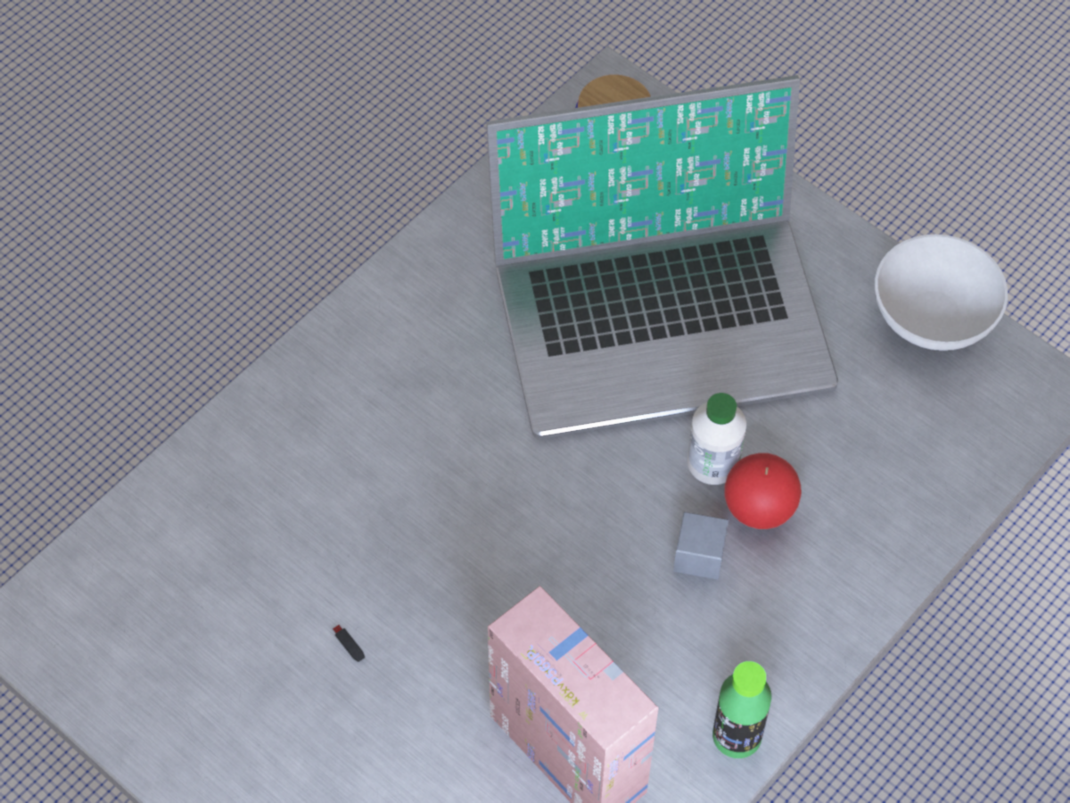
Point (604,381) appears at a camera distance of 2.37 m.
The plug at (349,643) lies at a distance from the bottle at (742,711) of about 0.40 m.
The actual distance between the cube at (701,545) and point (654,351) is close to 0.26 m.
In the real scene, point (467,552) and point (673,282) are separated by 0.39 m, point to point.
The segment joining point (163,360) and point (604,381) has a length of 1.30 m.
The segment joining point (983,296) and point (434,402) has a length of 0.60 m.
